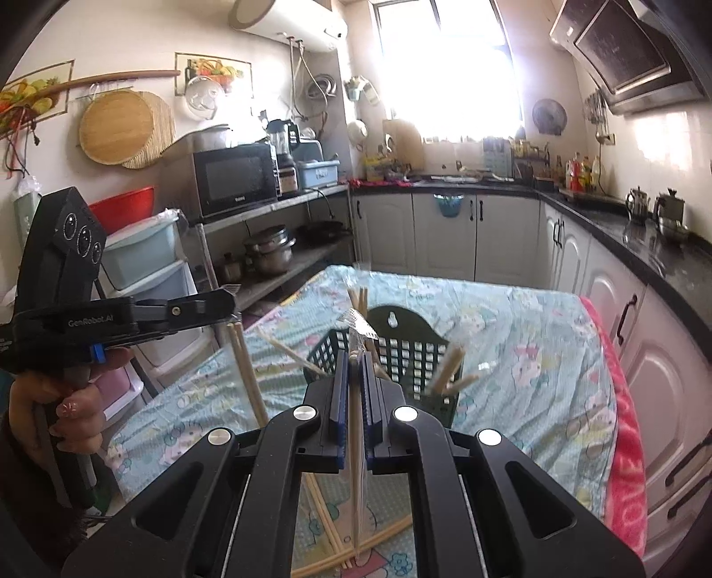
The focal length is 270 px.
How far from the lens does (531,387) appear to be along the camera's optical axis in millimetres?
336

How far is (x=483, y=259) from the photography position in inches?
63.18

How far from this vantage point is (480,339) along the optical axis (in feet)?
1.529

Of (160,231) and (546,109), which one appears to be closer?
(160,231)

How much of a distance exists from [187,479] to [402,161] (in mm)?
2288

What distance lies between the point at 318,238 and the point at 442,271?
0.851 m

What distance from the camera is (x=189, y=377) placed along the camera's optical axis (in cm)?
45.4

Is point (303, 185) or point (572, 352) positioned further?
point (303, 185)

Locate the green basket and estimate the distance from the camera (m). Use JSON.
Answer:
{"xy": [392, 351], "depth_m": 0.333}

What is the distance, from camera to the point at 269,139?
3.650ft

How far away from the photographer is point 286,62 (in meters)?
1.441

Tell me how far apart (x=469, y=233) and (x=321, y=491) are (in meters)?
1.628

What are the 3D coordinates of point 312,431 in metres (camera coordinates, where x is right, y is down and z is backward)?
(-0.012, 0.041, -0.074)

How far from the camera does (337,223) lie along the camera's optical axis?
181.6 cm

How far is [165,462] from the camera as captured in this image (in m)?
0.275

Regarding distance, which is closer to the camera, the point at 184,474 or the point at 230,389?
the point at 184,474

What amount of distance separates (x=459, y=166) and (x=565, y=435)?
205.1cm

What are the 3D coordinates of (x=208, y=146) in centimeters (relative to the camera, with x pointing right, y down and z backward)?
(-55.3, -55.8, -82.3)
